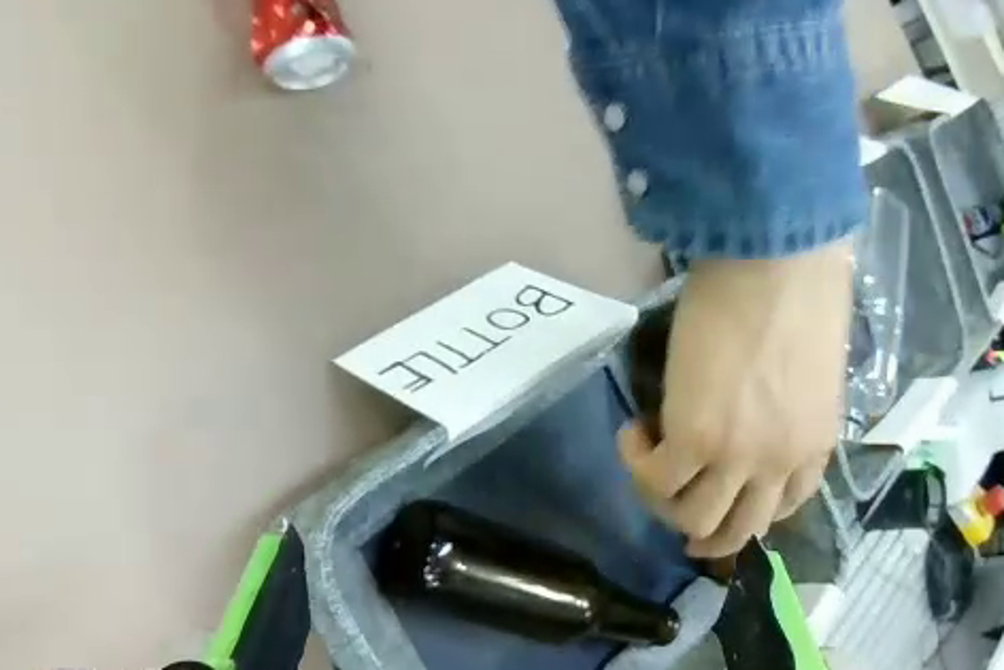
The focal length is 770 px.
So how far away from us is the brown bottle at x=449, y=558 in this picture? 33.6 centimeters
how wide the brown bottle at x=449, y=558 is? 4.6 centimeters
